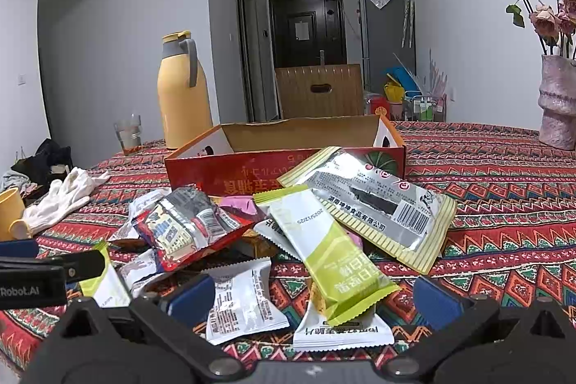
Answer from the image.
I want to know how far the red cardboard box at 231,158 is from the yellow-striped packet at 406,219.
229 mm
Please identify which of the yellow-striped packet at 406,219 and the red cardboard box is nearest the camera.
the yellow-striped packet
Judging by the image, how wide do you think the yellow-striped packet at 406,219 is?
67 mm
